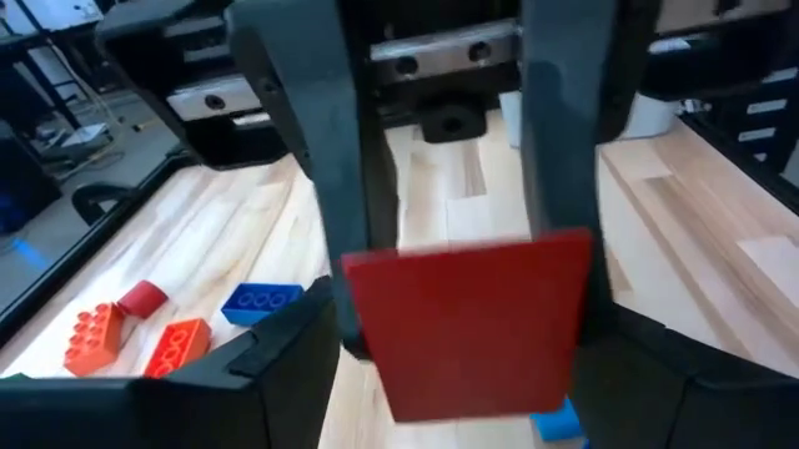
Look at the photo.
gripper cam: up or down to line up with the blue block at (x=256, y=299)?
down

Relative to the hand, does the blue block at (x=256, y=299) fall on the left or right?
left

Compute the distance along the gripper's forward axis from the finger tips to the blue block at (x=256, y=299). Answer in metres.
0.204

